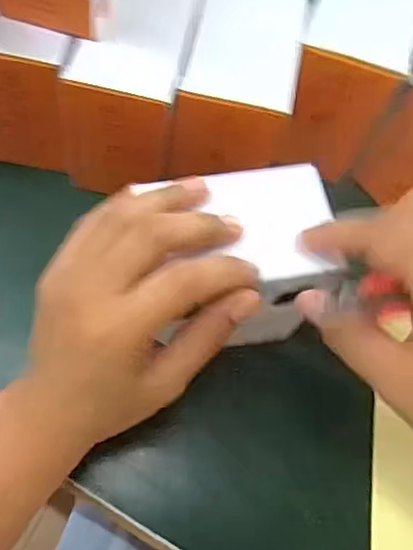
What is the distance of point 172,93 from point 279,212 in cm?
9.0

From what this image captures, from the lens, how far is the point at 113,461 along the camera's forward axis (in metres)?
0.362

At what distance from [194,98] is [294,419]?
0.206 metres

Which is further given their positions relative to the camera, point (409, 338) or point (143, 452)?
point (143, 452)

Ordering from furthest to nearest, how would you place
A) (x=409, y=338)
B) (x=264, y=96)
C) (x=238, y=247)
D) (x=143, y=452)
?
(x=143, y=452) > (x=264, y=96) > (x=238, y=247) > (x=409, y=338)

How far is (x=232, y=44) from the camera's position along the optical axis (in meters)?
0.340

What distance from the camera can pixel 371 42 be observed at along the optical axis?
351mm

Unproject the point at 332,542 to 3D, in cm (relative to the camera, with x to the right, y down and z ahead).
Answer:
(7.1, 15.6, 34.7)

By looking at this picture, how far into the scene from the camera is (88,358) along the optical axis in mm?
251

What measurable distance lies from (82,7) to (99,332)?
178 mm

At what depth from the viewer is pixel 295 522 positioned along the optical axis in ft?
1.163

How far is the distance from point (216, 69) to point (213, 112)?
0.024 meters

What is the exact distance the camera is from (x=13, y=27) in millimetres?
322

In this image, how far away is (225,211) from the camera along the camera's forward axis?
0.295 meters

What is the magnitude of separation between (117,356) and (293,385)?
16.0 centimetres

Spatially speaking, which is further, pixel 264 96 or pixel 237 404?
pixel 237 404

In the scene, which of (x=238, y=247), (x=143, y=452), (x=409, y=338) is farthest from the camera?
(x=143, y=452)

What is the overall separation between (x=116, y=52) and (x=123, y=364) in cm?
18.2

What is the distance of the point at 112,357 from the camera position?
251mm

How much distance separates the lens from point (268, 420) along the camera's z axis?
1.231 ft

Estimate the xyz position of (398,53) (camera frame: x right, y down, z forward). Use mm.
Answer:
(106, -127, 347)

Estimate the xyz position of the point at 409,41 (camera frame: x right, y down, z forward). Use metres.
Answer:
(0.114, -0.136, 0.352)
